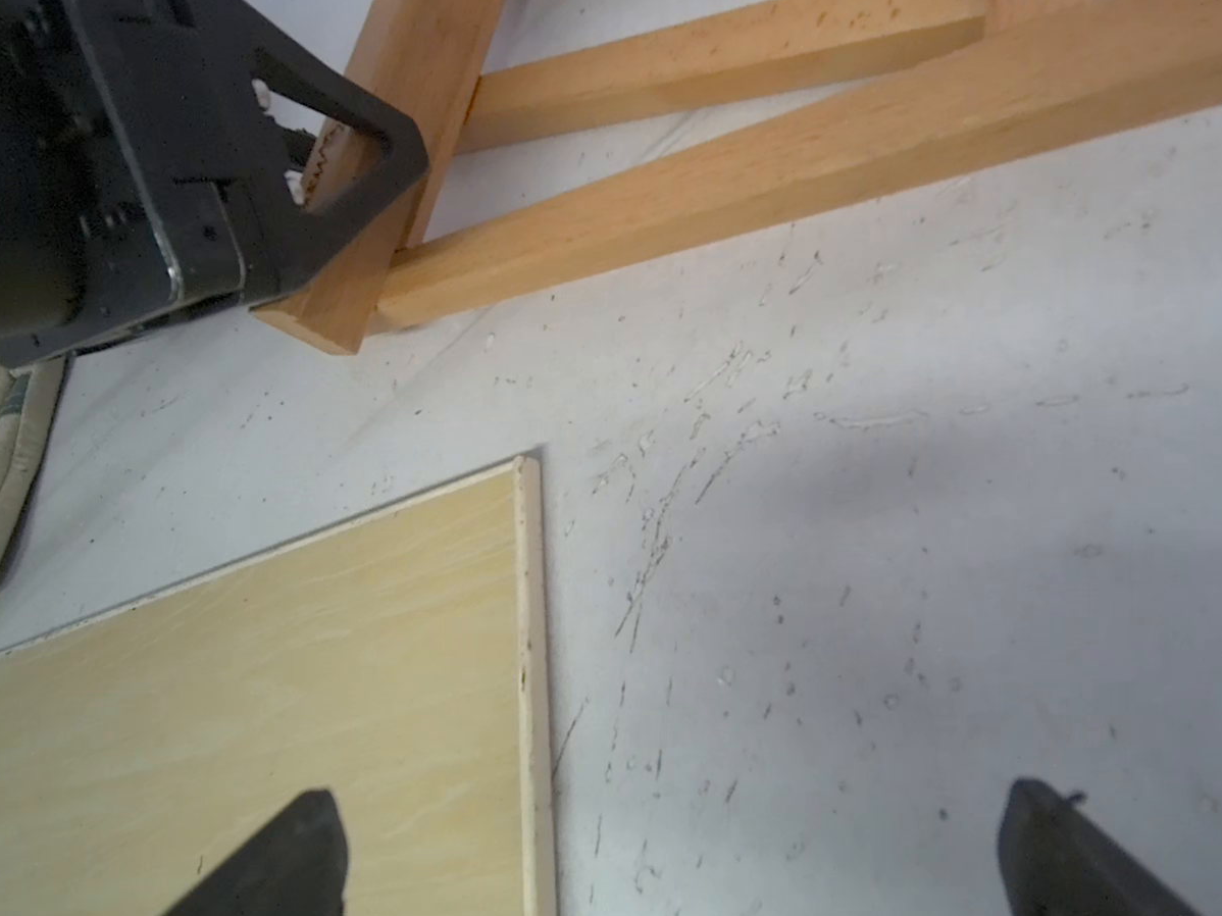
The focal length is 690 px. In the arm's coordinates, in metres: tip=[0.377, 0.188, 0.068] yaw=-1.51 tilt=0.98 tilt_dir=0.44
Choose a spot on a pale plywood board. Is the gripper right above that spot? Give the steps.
Pale plywood board: at (38, 792)
Spot straight below the gripper: (791, 804)
Error right in the picture ~ -0.302 m
Error up in the picture ~ -0.007 m
Picture right, in the arm's axes = (cos(yaw), sin(yaw)) = (cos(-1.51), sin(-1.51)) = (0.061, -0.998)
Picture up, in the arm's axes = (-sin(yaw), cos(yaw)) = (0.998, 0.061)
Move = error right * picture right + error up * picture up = -0.302 * (0.061, -0.998) + (-0.007) * (0.998, 0.061) = (-0.025, 0.301) m
New position = tip + move = (0.377, 0.188) + (-0.025, 0.301) = (0.352, 0.489) m
Distance to move = sqrt((-0.025)**2 + 0.301**2) = 0.302 m
Lined up (within 0.02 m)? 0.302 >= 0.02, so no
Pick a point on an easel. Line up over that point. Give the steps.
Easel: at (1017, 65)
Spot straight below the gripper: (791, 804)
Error right in the picture ~ 0.064 m
Error up in the picture ~ 0.118 m
Picture right, in the arm's axes = (cos(yaw), sin(yaw)) = (cos(-1.51), sin(-1.51)) = (0.061, -0.998)
Picture up, in the arm's axes = (-sin(yaw), cos(yaw)) = (0.998, 0.061)
Move = error right * picture right + error up * picture up = 0.064 * (0.061, -0.998) + 0.118 * (0.998, 0.061) = (0.122, -0.057) m
New position = tip + move = (0.377, 0.188) + (0.122, -0.057) = (0.499, 0.131) m
Distance to move = sqrt(0.122**2 + (-0.057)**2) = 0.135 m
Lined up before the move (within 0.02 m)? 0.135 >= 0.02, so no
